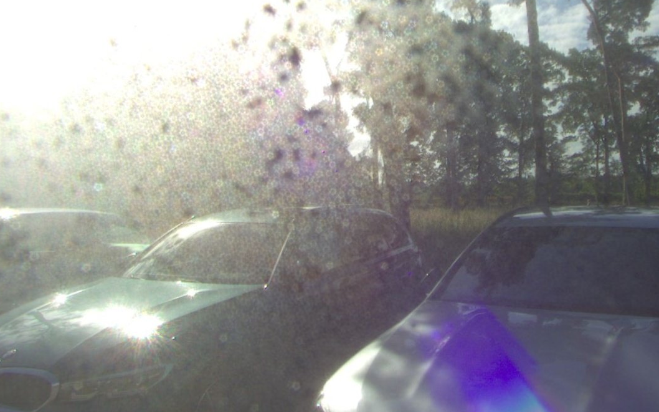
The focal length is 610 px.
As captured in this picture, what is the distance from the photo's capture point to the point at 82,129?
30.9 metres

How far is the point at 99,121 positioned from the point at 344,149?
817 inches

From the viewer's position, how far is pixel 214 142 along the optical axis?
24468 mm

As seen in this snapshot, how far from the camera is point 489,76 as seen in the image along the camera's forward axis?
1206 cm

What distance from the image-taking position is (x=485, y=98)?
11934mm

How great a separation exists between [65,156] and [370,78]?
29095 millimetres

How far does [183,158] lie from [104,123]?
30.8ft

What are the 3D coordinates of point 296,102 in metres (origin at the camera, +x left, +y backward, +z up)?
(1.26, -23.50, 3.79)

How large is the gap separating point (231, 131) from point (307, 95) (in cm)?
360

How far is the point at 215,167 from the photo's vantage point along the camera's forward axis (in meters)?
24.4

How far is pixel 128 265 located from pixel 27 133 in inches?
1318

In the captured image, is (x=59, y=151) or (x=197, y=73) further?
(x=59, y=151)

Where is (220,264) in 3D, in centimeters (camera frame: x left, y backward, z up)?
(101, -576, -52)

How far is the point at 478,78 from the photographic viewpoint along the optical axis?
39.2 ft

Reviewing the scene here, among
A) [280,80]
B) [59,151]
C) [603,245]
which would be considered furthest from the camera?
[59,151]

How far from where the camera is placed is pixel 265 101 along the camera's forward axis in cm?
2308

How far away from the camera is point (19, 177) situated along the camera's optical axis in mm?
59732

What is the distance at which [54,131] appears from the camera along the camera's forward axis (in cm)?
2896

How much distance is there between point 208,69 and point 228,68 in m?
0.34

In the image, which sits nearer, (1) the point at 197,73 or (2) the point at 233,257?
(2) the point at 233,257

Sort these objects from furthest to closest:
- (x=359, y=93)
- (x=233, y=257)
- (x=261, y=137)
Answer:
(x=261, y=137) → (x=359, y=93) → (x=233, y=257)

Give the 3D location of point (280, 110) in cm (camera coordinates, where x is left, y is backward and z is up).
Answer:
(183, -2330, 349)

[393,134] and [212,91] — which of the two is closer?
[212,91]
